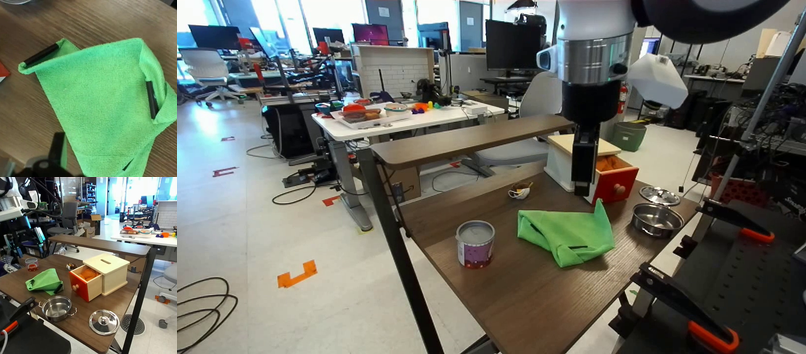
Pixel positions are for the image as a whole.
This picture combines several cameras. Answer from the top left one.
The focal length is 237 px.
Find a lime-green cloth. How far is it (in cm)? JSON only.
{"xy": [103, 100], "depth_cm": 32.1}
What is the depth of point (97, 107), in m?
0.325
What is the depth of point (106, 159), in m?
0.333
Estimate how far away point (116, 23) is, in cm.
29.6
